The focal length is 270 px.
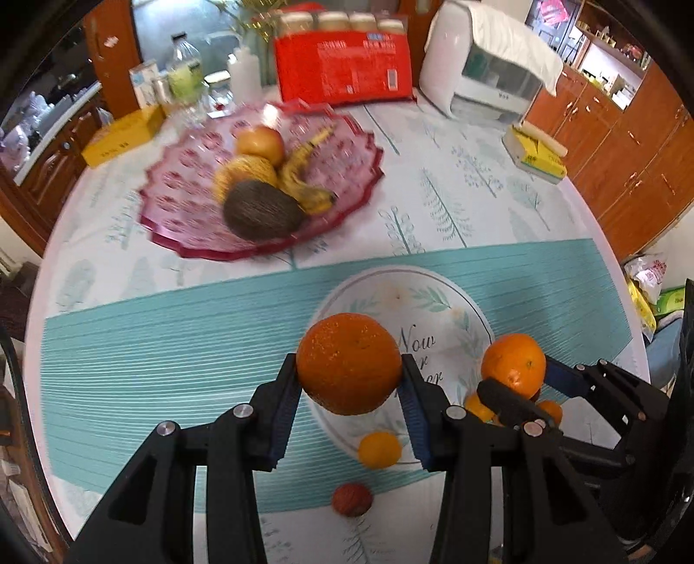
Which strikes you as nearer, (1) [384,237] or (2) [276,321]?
(2) [276,321]

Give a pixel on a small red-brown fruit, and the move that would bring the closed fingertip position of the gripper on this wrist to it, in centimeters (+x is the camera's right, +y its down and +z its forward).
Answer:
[352,499], offset (0.6, 12.7, 3.4)

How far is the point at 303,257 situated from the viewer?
277 mm

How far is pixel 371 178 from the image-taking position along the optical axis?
0.24 metres

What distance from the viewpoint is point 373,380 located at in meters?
0.10

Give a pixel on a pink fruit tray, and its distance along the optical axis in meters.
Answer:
(182, 182), 0.265 meters

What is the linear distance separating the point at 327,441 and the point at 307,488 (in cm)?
4.9

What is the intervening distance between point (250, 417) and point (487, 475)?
6.9cm

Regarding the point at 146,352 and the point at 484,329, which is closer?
the point at 146,352

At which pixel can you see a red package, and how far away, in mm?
(343, 70), 347 mm

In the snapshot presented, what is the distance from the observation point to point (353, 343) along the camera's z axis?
99 millimetres

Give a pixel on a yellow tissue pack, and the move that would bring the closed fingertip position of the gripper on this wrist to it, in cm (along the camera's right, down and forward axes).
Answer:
[536, 152], offset (38.5, -32.0, 24.7)

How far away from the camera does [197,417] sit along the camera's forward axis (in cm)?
19.9

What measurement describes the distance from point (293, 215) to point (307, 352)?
15.3 cm

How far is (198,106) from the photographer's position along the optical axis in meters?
0.37

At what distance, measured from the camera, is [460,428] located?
0.217 feet

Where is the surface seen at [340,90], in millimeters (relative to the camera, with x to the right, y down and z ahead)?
(-9, -362, 375)

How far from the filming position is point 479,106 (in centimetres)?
42.1

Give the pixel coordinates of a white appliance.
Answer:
(486, 70)

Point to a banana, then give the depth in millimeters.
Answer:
(291,175), 275 millimeters

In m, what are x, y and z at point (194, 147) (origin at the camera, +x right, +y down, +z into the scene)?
(-0.203, -0.197, 0.277)

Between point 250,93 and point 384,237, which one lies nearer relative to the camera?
point 384,237

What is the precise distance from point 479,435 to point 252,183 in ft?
0.79
